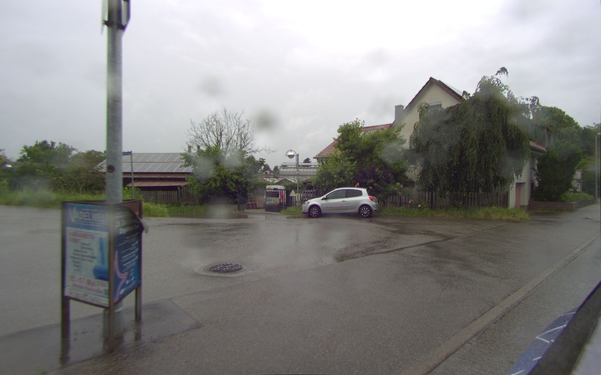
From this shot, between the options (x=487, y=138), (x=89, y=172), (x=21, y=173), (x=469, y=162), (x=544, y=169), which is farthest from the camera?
(x=21, y=173)

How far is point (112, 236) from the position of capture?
25.9 ft

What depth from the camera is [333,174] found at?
713 inches

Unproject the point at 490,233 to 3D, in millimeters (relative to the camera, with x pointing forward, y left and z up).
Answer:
(9728, -6064, -1502)

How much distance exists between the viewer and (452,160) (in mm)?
16242

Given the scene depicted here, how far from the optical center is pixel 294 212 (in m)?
17.6

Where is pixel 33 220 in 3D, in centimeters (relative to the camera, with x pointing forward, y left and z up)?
(990, 838, -113)

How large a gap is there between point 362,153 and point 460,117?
602 centimetres

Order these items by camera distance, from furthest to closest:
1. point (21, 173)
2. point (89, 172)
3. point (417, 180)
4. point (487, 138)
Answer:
point (21, 173) > point (89, 172) > point (417, 180) > point (487, 138)

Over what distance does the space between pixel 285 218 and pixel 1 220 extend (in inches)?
406

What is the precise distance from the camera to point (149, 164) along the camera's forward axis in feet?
85.0

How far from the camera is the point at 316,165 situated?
18.2 metres

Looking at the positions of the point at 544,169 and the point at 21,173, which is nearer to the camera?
the point at 544,169

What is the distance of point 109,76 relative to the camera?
2.93 metres

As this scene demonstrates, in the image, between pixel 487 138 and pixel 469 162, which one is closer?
pixel 487 138

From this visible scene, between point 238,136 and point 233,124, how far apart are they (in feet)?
12.3

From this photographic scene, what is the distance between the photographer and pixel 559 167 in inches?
788

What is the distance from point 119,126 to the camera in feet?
9.81

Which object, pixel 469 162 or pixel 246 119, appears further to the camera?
pixel 246 119

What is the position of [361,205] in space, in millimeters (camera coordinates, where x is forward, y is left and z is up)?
(15620, -3273, -1024)

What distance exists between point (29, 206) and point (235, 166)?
1063 centimetres

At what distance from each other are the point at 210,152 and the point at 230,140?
14.0 m

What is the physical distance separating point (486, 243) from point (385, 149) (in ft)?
37.1
